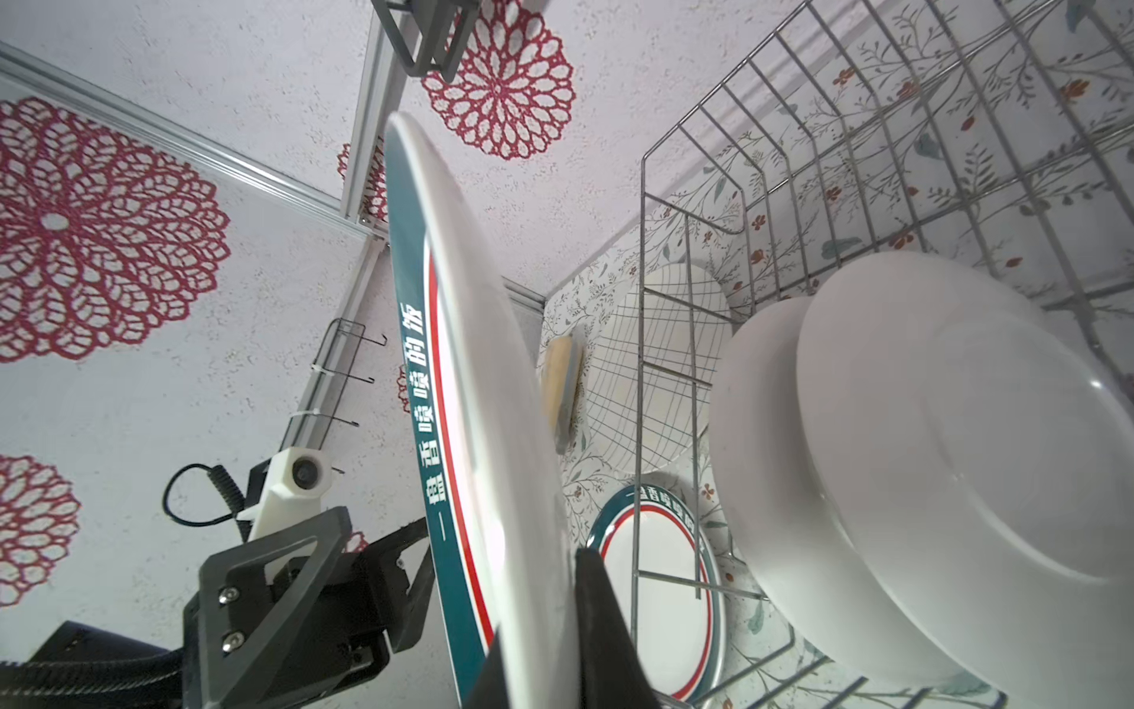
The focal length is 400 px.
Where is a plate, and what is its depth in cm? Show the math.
Pixel: (970, 432)
Edge pixels: (965, 266), (965, 666)
Apparent span = 666 - 266 = 400 px
Actual span ≈ 16.2 cm
Distance from the camera = focal length × actual span / apparent span = 400 × 16.2 / 400 = 16.2 cm
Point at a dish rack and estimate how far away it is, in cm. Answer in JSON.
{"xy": [939, 134], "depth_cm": 30.2}
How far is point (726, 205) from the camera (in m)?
0.48
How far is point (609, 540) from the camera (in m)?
0.45
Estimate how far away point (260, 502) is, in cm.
25.4
